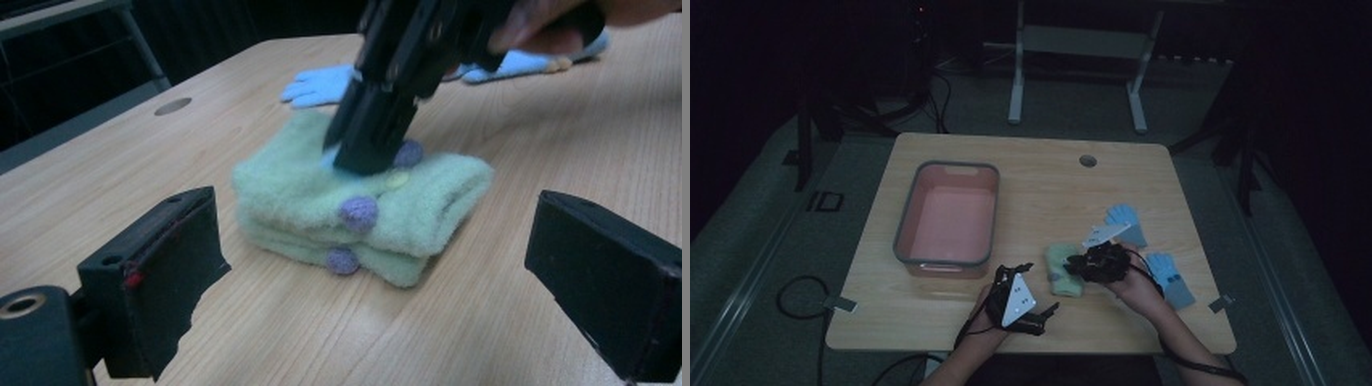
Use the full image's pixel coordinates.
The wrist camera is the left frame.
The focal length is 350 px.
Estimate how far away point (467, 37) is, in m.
0.126
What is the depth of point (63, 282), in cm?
21.0
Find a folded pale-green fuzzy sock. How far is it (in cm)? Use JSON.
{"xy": [403, 213], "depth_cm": 14.0}
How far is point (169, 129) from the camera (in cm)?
37.7
